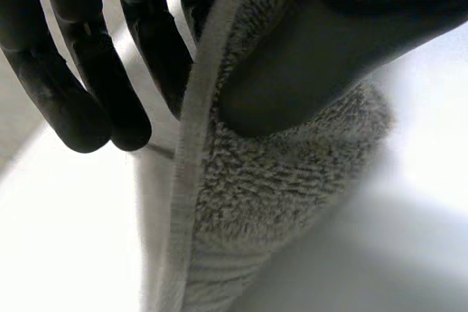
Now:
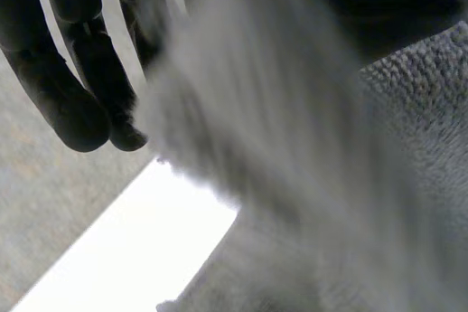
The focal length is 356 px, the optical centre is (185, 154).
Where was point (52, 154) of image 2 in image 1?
out of view
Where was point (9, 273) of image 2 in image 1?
out of view
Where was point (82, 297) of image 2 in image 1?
out of view
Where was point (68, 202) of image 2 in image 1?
out of view
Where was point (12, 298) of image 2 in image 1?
out of view
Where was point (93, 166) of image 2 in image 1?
out of view
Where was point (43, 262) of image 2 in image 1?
out of view
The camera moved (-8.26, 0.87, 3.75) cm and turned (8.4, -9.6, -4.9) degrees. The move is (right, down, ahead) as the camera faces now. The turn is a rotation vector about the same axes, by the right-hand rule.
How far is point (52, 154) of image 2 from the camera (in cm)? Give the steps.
Match in image 1: out of view, so can't triangulate
Depth by eye ≈ 61.1 cm
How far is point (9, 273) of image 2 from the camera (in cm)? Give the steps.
Match in image 1: out of view, so can't triangulate
Depth by eye ≈ 59.7 cm
